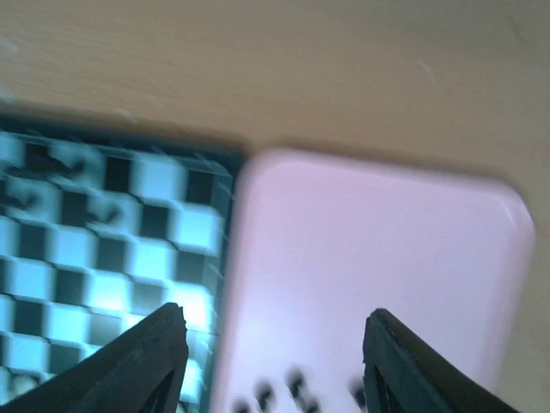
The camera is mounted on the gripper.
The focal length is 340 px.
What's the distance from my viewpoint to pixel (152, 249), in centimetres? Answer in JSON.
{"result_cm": 25.8}
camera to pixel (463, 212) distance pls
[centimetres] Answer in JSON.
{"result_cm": 26.3}
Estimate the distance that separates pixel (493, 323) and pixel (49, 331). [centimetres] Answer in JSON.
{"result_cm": 36.3}
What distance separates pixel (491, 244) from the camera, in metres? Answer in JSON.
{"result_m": 0.266}
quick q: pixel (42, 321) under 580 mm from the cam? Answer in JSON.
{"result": true}
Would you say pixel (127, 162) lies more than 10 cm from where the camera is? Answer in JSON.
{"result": true}
